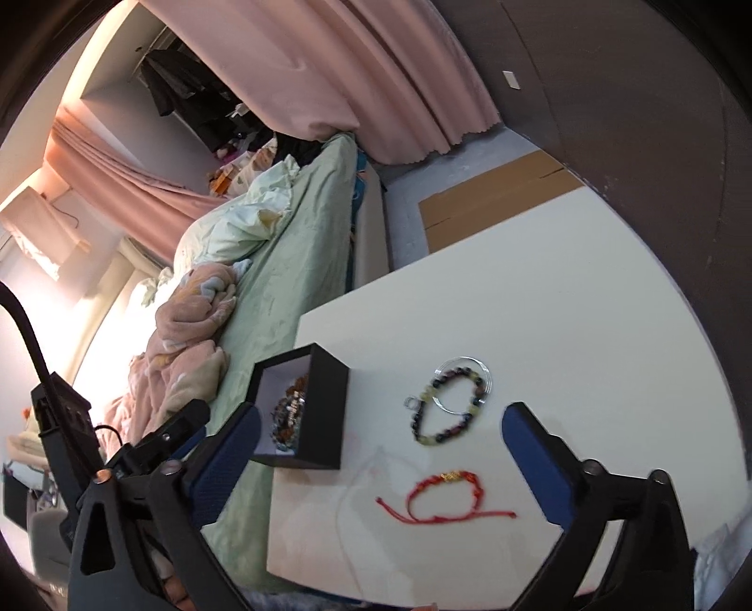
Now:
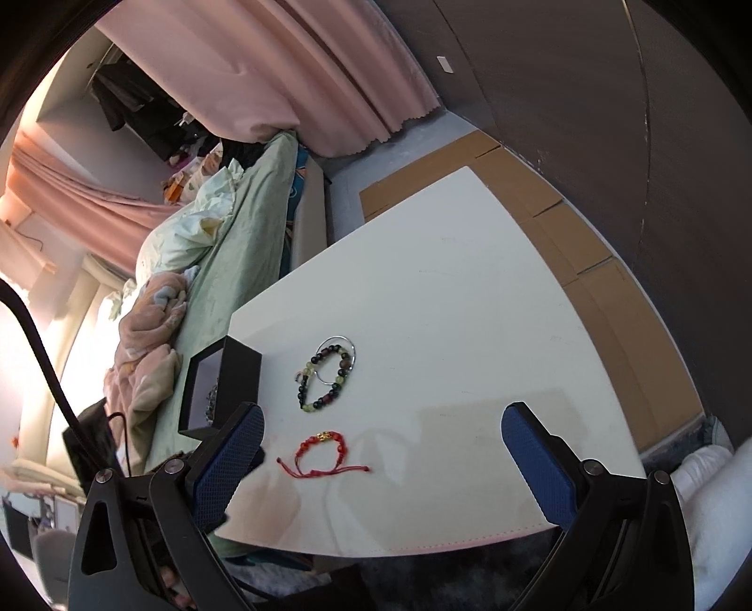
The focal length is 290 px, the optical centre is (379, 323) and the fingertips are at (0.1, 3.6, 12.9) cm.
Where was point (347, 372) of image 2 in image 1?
[481, 402]
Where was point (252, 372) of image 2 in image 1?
[339, 389]
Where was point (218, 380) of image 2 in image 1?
[301, 395]
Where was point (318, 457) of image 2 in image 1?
[442, 500]
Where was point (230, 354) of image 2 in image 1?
[318, 365]
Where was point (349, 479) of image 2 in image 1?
[491, 527]
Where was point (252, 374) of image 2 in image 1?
[339, 392]
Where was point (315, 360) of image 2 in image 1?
[436, 383]
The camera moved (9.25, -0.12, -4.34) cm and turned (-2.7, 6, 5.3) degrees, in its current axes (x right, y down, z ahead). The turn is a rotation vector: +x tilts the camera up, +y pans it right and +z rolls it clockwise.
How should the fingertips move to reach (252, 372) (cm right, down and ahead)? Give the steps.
Same point in image 1: (339, 389)
Lens distortion: too large to triangulate
Depth ≈ 32.8 cm
Right of the camera ≈ -15.6 cm
Down from the camera ≈ 6.1 cm
From the fingertips = (right, down, depth) - fingertips = (-15.6, 6.1, 32.8) - (0.1, 3.6, 12.9) = (-15.7, 2.5, 19.9) cm
Between the fingers? no
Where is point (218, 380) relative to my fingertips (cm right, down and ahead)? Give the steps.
Same point in image 1: (301, 395)
Lens distortion: too large to triangulate
Depth ≈ 27.9 cm
Right of the camera ≈ -17.7 cm
Down from the camera ≈ 6.3 cm
From the fingertips = (right, down, depth) - fingertips = (-17.7, 6.3, 27.9) - (0.1, 3.6, 12.9) = (-17.8, 2.7, 15.0) cm
Between the fingers? no
